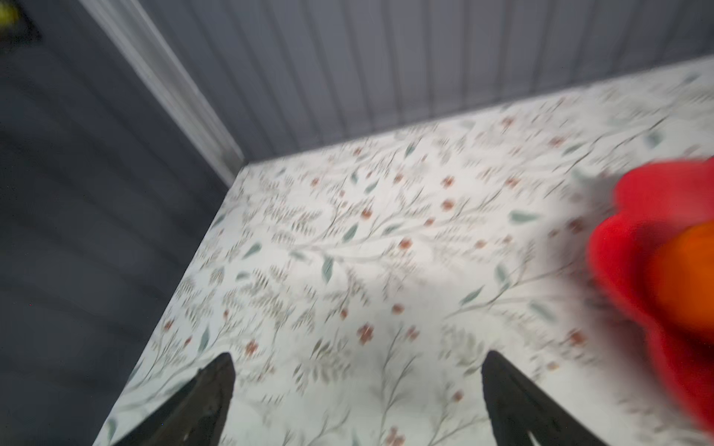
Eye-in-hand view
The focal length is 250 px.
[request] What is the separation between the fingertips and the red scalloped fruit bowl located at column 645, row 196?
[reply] The red scalloped fruit bowl located at column 645, row 196 is 274 mm away.
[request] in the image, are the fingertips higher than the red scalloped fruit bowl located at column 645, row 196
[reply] No.
